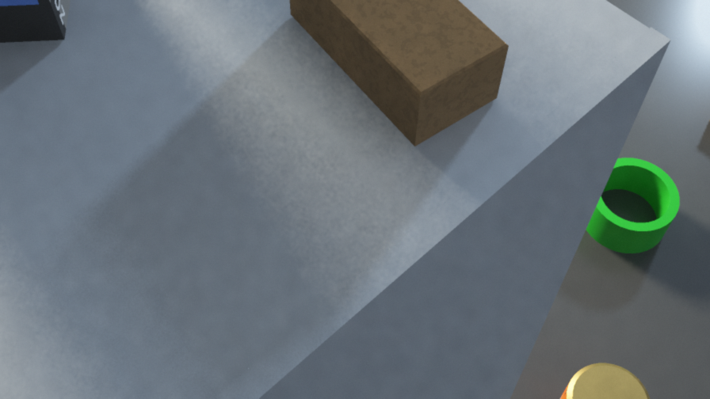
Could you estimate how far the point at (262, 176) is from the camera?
30.7 centimeters
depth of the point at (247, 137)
31.6 centimeters
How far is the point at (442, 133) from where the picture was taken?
31.8 centimeters
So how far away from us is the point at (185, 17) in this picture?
34.9 centimeters
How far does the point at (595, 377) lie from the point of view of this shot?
77.3 centimeters
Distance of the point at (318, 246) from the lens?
29.2 centimeters
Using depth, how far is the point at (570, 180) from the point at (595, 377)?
45.3 centimeters
